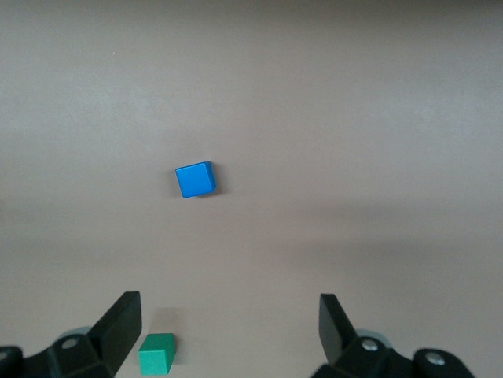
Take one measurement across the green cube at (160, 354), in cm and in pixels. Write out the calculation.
Actual size ≈ 6.6 cm
Edges: (138, 354), (174, 354)
Apparent size = 174 - 138 = 36 px
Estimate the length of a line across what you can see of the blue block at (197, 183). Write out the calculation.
Actual size ≈ 5.1 cm
Edges: (193, 164), (200, 196)
Apparent size = √((200 - 193)² + (196 - 164)²) = 33 px
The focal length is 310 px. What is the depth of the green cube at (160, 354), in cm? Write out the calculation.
Distance from the camera = focal length × actual size / apparent size = 310 × 6.6 / 36 = 56.8 cm
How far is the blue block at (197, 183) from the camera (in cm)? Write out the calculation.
Distance from the camera = focal length × actual size / apparent size = 310 × 5.1 / 33 = 47.9 cm
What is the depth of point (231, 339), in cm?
57.7
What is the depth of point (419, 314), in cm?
57.0
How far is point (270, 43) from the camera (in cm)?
49.8
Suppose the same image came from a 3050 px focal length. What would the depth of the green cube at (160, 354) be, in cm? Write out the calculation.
Distance from the camera = focal length × actual size / apparent size = 3050 × 6.6 / 36 = 559.2 cm
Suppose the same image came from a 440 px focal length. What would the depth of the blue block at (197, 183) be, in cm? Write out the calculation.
Distance from the camera = focal length × actual size / apparent size = 440 × 5.1 / 33 = 68.0 cm
